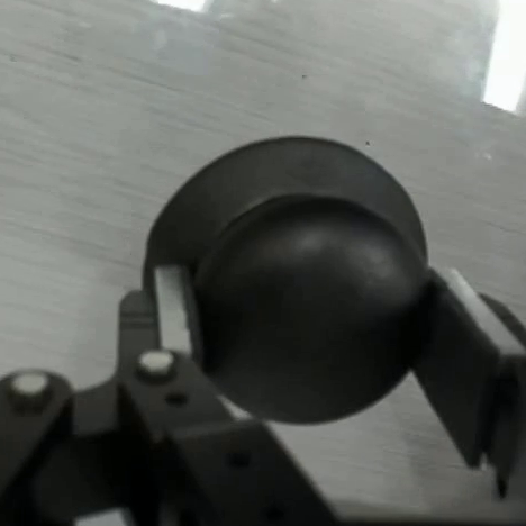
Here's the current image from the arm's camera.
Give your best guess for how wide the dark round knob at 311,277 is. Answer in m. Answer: 0.040 m
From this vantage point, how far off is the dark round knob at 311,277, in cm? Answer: 14.7 cm
